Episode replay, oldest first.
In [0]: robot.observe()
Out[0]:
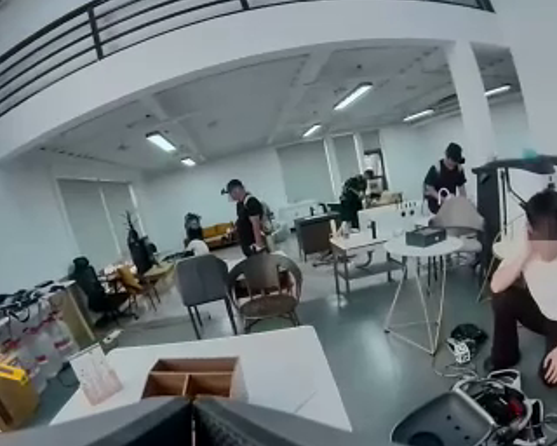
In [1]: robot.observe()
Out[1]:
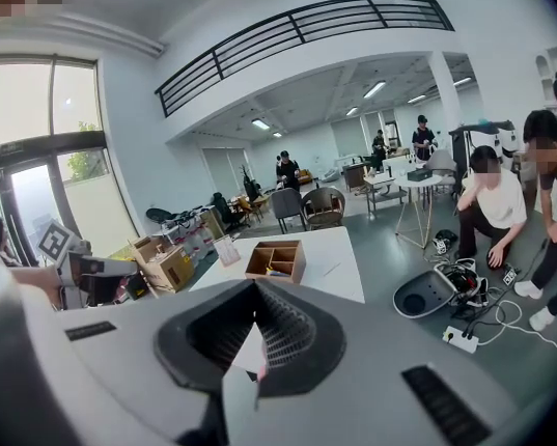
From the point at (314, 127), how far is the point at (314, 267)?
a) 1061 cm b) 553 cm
b)
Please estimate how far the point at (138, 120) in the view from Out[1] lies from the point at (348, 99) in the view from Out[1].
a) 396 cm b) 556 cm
b)
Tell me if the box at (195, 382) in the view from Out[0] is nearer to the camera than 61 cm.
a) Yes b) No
a)
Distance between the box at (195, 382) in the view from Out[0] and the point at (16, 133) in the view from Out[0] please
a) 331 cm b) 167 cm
a)
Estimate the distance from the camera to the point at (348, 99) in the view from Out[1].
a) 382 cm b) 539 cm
a)
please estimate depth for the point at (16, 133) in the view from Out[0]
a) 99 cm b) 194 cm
b)
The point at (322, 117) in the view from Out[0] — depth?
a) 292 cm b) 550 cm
b)
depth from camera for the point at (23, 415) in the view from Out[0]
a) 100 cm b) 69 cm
a)
